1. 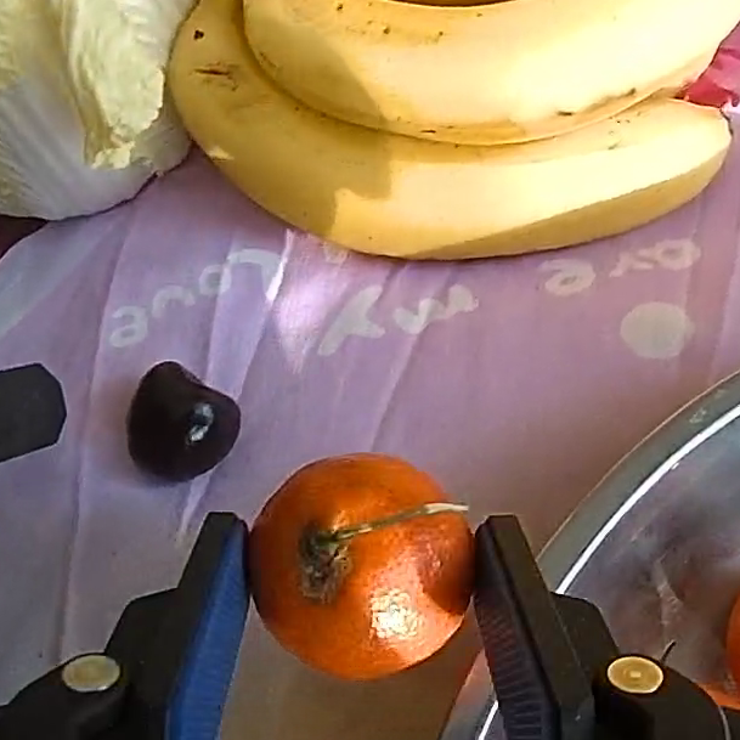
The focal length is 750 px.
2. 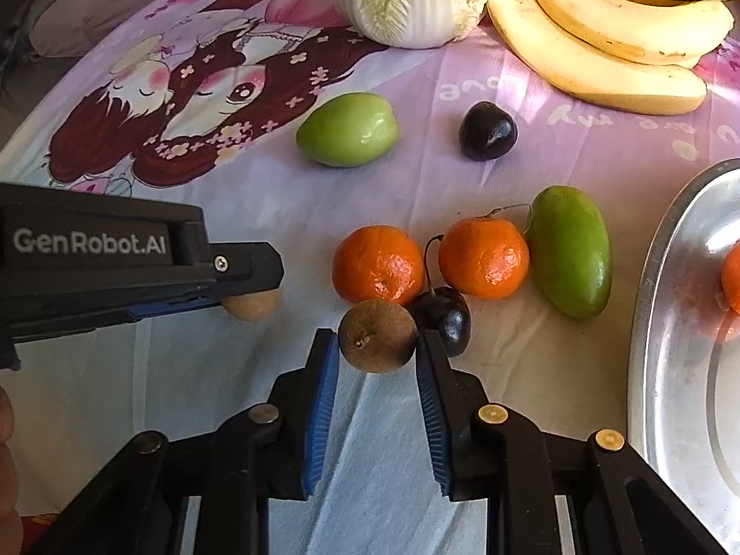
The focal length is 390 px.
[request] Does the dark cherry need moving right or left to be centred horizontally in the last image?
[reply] left
